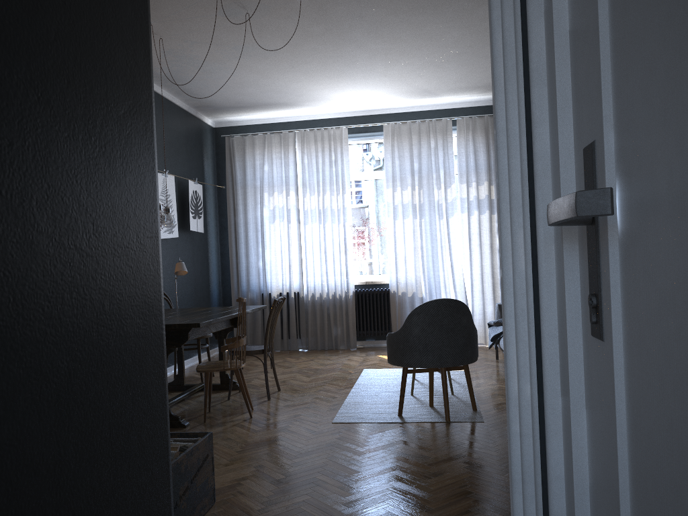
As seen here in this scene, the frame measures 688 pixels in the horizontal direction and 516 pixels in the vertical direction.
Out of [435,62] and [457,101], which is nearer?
[435,62]

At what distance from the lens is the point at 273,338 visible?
16.5 ft

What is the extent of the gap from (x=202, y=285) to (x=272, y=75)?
2.67 meters

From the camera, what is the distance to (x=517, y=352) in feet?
2.64

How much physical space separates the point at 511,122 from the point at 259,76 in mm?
5602

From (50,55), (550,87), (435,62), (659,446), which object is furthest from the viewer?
(435,62)

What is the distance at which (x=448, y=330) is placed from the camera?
389 cm

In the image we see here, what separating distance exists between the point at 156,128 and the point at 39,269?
5104 millimetres

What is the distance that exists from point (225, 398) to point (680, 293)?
4749 mm

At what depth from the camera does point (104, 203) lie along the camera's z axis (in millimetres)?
1746

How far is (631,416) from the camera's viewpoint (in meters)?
0.57

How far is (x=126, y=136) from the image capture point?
74.6 inches

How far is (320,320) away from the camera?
7.50m

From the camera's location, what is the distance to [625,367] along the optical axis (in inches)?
23.0

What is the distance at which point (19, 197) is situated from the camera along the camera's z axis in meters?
1.38

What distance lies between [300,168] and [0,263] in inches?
250

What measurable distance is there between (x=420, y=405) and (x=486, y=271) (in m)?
3.19

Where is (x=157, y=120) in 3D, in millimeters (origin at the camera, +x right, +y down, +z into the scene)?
(-1943, -1531, 6209)

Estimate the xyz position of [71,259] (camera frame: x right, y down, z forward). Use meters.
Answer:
(-0.72, -0.02, 1.57)

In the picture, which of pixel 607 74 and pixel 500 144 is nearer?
pixel 607 74

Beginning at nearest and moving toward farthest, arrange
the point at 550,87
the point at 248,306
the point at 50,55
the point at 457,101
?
the point at 550,87, the point at 50,55, the point at 248,306, the point at 457,101

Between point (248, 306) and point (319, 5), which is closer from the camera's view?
point (319, 5)

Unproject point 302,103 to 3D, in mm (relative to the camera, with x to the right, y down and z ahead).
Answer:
(-498, -1951, 7071)
